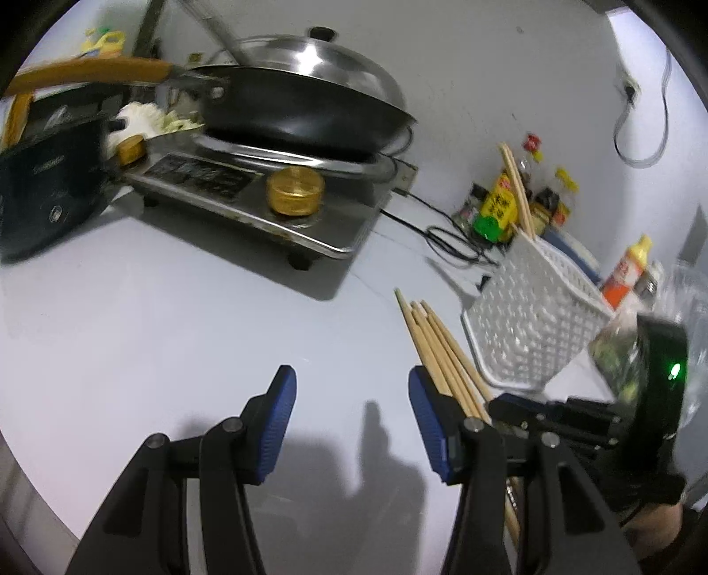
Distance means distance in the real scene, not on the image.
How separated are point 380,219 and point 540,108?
19.34 inches

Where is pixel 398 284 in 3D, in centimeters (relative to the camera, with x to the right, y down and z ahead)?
(5.2, -1.8, 29.1)

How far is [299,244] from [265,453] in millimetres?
144

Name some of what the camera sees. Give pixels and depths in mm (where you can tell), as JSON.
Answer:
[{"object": "basket", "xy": [531, 318], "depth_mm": 178}, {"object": "black appliance", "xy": [44, 185]}, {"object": "stove", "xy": [247, 194], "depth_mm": 194}, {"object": "chopsticks", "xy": [437, 345], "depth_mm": 227}, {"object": "black cable", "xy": [442, 234]}, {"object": "black wok", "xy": [301, 111], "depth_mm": 203}]

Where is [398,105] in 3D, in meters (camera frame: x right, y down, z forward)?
(0.061, -0.255, 0.280)

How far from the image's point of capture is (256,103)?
19.0 cm

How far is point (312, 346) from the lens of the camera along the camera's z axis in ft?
0.637

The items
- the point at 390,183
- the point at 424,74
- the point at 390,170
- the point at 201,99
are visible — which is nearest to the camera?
the point at 201,99

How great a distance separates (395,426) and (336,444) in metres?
0.043

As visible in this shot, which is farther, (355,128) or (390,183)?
(390,183)

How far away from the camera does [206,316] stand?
0.595 ft

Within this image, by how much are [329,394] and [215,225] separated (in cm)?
22.7

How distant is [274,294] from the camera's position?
0.725 feet

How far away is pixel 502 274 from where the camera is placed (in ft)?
0.743

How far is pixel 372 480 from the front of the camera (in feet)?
0.431

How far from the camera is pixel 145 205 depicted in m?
0.260

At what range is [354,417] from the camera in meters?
0.161

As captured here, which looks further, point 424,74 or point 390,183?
point 424,74
